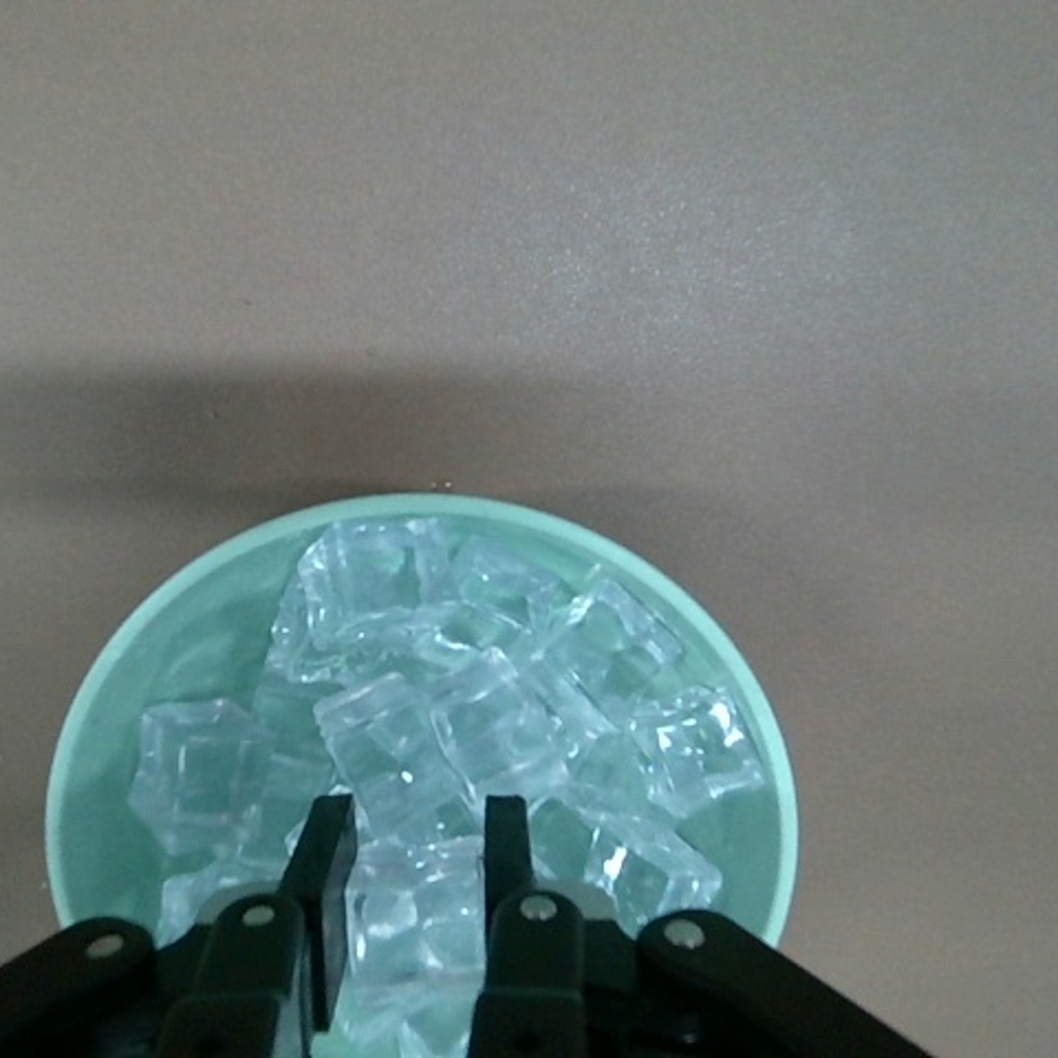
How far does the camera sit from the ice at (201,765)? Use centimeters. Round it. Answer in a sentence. I'd estimate 17 centimetres.
